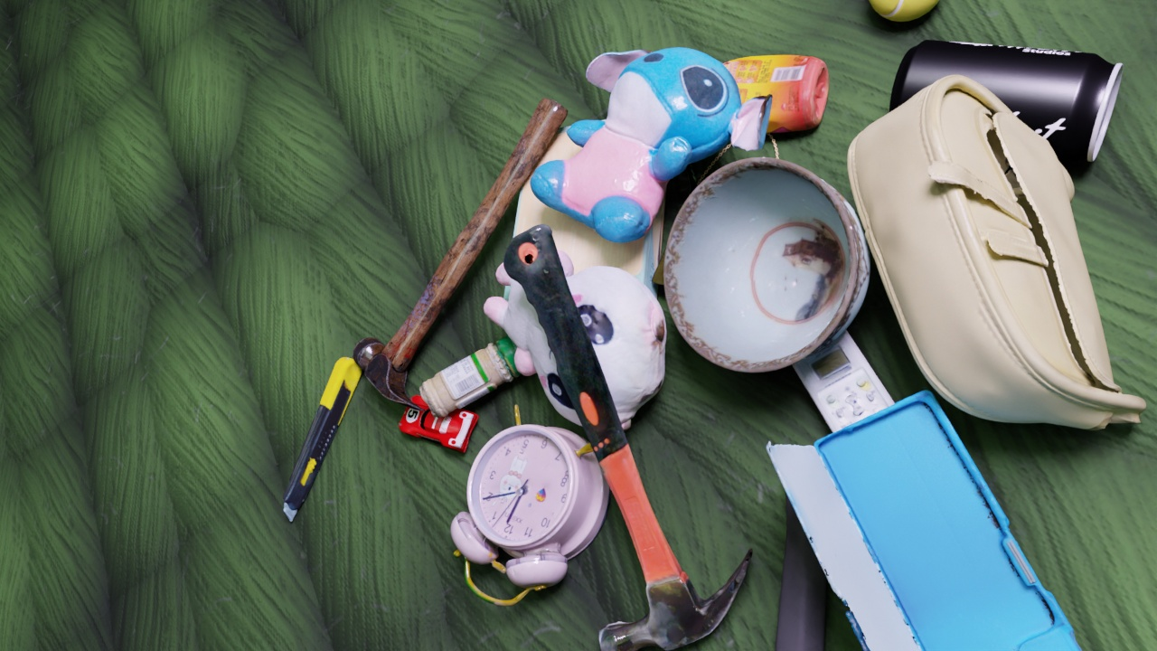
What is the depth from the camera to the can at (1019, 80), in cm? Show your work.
Edges: (904, 55), (1110, 121)
True size across the line of sight ≈ 16.7 cm
Size in pixels = √((1110 − 904)² + (121 − 55)²) = 216 px
Focal length ≈ 830 px
Depth = focal length × true size ÷ size in pixels = 830 × 16.7 ÷ 216 = 64.2 cm
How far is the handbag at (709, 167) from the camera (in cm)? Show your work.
Edges: (776, 140), (652, 276)
True size across the line of sight ≈ 16.5 cm
Size in pixels = √((776 − 652)² + (276 − 140)²) = 184 px
Depth = focal length × true size ÷ size in pixels = 830 × 16.5 ÷ 184 = 74.4 cm
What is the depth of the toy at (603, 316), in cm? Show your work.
Edges: (484, 312), (663, 313)
True size across the line of sight ≈ 15.2 cm
Size in pixels = √((663 − 484)² + (313 − 312)²) = 179 px
Depth = focal length × true size ÷ size in pixels = 830 × 15.2 ÷ 179 = 70.5 cm
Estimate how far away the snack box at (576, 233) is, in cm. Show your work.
Edges: (522, 187), (659, 261)
True size across the line of sight ≈ 14.8 cm
Size in pixels = √((659 − 522)² + (261 − 187)²) = 156 px
Depth = focal length × true size ÷ size in pixels = 830 × 14.8 ÷ 156 = 78.7 cm
